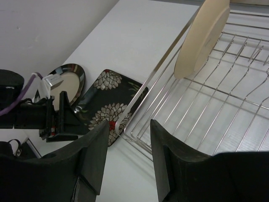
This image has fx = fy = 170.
L/R of the tan plate at (202, 38) w.r.t. gripper = Right
the tan plate at (202, 38) offset from the jaw tips along pointing direction = 6.9 in
